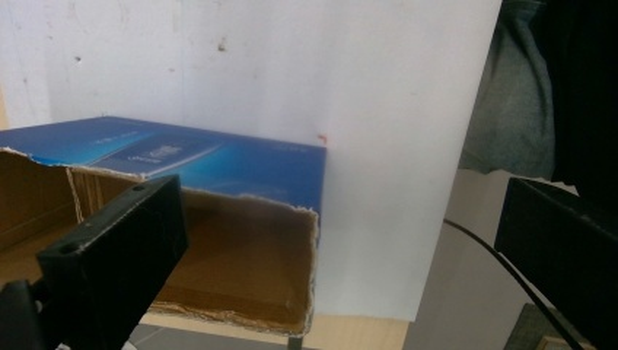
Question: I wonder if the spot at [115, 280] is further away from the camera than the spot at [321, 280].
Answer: No

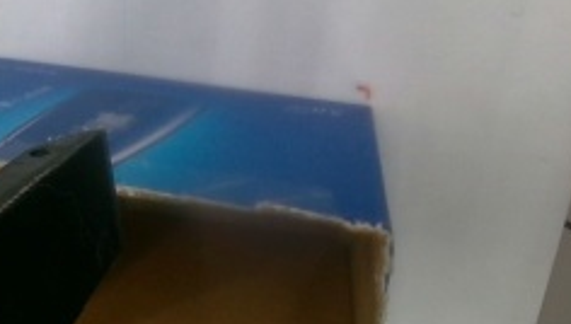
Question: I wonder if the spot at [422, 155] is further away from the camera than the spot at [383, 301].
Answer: Yes

